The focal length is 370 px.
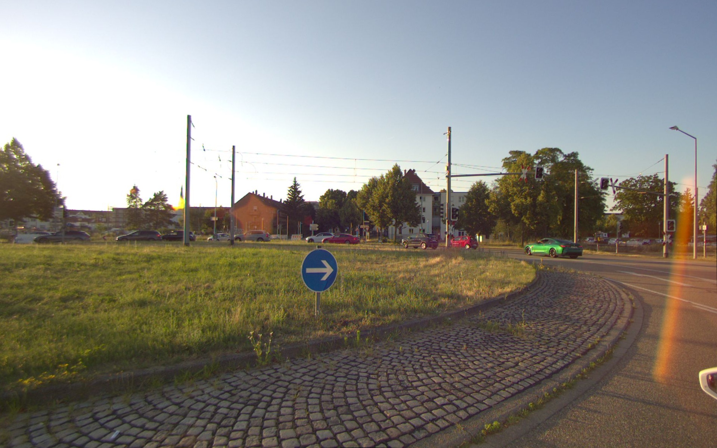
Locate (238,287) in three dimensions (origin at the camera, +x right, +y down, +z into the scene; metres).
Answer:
(-2.34, 1.10, 6.98)

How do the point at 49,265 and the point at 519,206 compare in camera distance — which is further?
the point at 519,206

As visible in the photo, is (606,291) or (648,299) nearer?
(648,299)

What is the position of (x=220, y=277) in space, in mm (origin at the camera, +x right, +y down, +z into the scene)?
(-3007, 1052, 7836)

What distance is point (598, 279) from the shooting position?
11283 millimetres

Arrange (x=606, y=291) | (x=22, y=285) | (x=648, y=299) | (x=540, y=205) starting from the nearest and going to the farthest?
(x=22, y=285), (x=648, y=299), (x=606, y=291), (x=540, y=205)

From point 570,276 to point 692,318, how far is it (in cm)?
505

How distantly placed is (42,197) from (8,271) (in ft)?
203

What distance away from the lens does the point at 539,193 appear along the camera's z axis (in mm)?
42744

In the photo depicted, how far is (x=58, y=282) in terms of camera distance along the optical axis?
271 inches

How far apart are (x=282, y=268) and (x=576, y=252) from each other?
2315 centimetres

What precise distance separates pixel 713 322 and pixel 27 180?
73317 mm

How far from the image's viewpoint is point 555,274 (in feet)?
39.9

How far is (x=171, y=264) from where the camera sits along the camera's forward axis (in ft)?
33.2

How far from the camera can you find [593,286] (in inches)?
378

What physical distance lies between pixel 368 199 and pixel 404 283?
51.6 metres

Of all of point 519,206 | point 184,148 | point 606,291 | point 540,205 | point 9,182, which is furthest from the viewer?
point 9,182

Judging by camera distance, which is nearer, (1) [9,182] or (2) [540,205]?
(2) [540,205]

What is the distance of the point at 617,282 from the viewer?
1120 cm

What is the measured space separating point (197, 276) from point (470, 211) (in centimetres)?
5554

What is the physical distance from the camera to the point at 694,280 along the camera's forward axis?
12251mm

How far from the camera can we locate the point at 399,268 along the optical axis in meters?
11.4

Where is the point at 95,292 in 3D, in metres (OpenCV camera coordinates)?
(-4.57, 1.08, 6.31)
